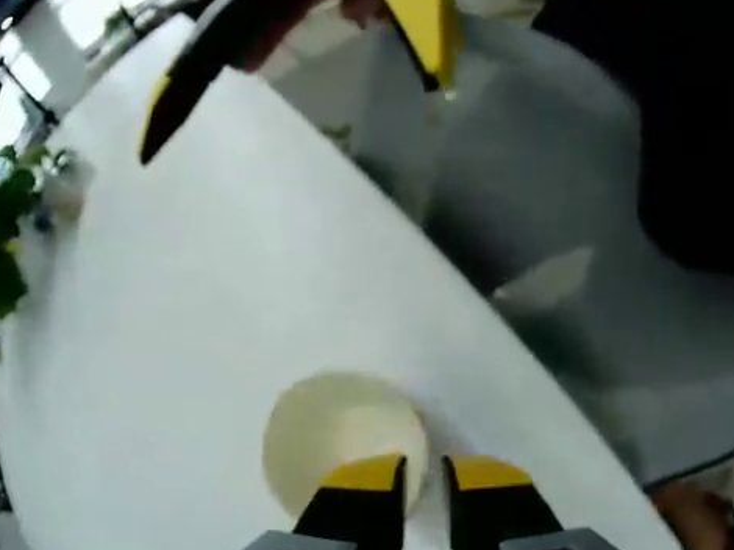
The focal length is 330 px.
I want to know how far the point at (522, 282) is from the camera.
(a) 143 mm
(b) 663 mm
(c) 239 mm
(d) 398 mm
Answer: c
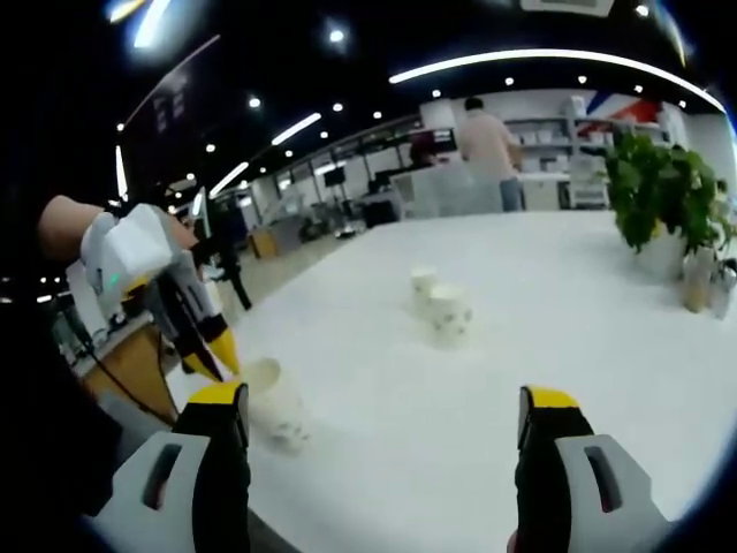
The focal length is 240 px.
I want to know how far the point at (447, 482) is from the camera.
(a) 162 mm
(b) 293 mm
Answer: a
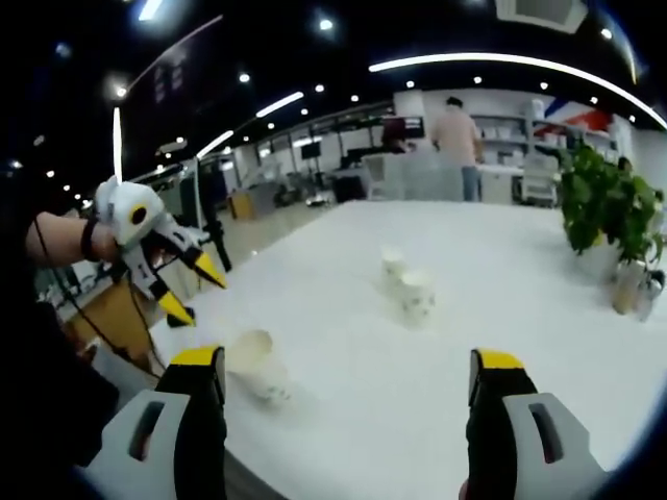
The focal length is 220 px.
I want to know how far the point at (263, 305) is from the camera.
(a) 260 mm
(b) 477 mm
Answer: b
